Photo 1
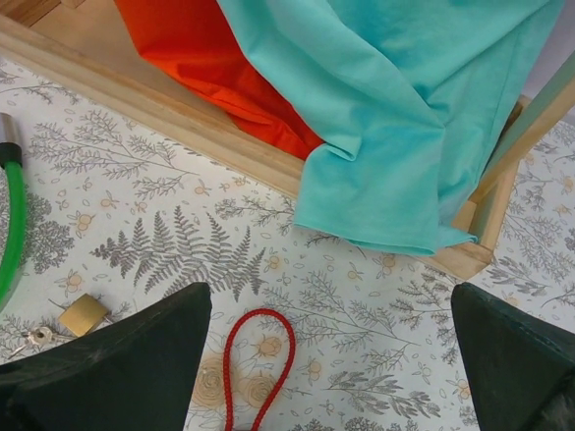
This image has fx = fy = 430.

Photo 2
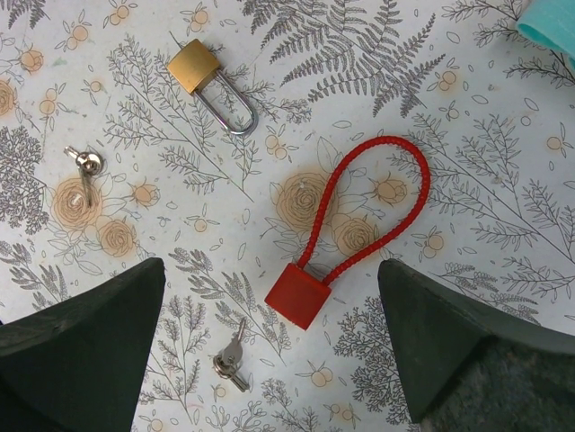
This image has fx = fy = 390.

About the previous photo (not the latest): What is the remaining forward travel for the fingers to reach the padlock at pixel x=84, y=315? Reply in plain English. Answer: Moving straight along its axis, the tool tip reaches the level of the padlock at pixel x=84, y=315 after 4in.
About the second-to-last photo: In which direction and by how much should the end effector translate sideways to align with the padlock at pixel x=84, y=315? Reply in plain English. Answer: The lateral shift required before the jaws line up with the padlock at pixel x=84, y=315 is 8in left.
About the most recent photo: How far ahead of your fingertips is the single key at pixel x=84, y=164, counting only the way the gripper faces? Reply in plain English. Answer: For the fingertips to be even with the single key at pixel x=84, y=164, the arm must advance 5in.
